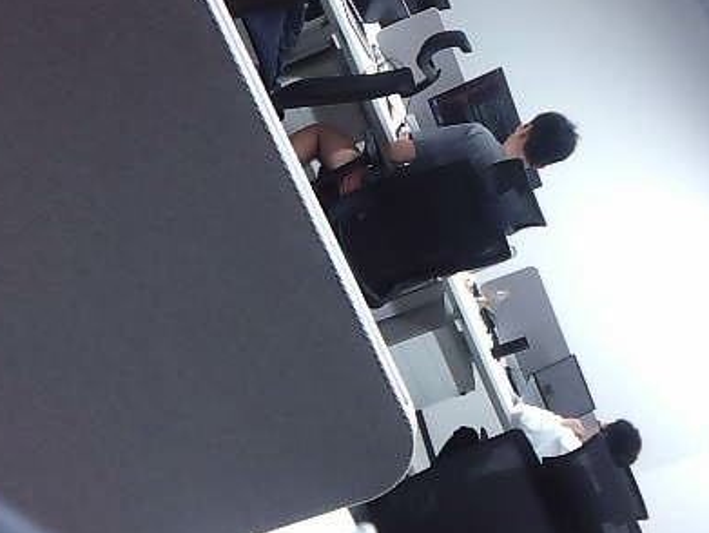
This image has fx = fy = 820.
Compared with the surface at (x=604, y=465), the surface at (x=548, y=287) is farther from the lens by 2.24 meters.
Relative to the camera, the surface at (x=639, y=87) sits at a depth of 4.20 meters.
In the depth comparison of the surface at (x=310, y=37) and the surface at (x=615, y=35), the closer one is the surface at (x=310, y=37).
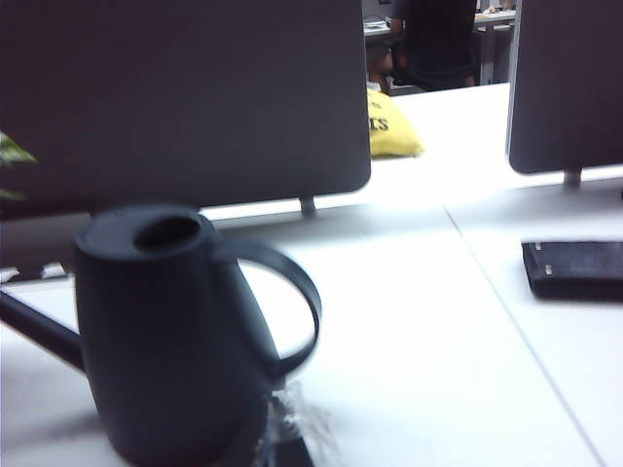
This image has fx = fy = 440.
Compared with the surface at (x=350, y=57), the surface at (x=401, y=139) is farther from the lens by 0.28 meters.
Relative to the camera, the surface at (x=101, y=182) sits at a depth of 0.66 meters.
In the depth comparison of the surface at (x=539, y=56) and the surface at (x=494, y=373), the closer one is the surface at (x=494, y=373).
